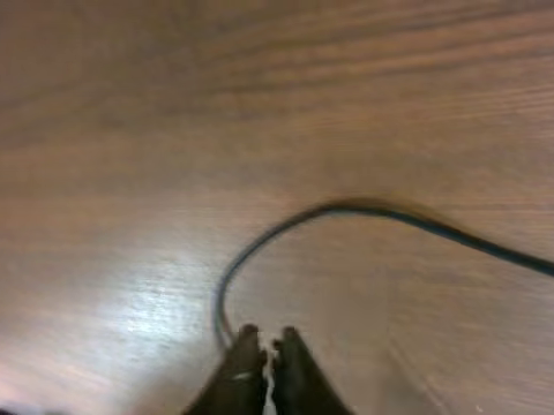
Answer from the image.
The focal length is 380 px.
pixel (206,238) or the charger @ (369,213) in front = the charger @ (369,213)
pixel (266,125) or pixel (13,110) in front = pixel (266,125)
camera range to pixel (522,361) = 7.5 inches
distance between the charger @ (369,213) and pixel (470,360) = 3.7 inches
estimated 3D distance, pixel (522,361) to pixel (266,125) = 7.4 inches
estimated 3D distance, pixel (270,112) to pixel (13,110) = 10.4 inches
